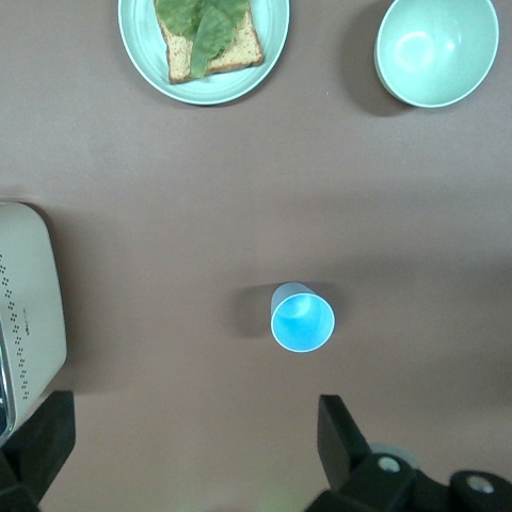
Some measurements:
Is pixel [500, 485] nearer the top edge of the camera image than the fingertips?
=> No
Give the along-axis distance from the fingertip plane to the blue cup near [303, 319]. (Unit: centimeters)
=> 41.0 centimeters
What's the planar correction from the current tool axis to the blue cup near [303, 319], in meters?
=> Right 0.122 meters; down 0.056 meters
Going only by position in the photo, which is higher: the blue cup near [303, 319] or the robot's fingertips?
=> The blue cup near [303, 319]
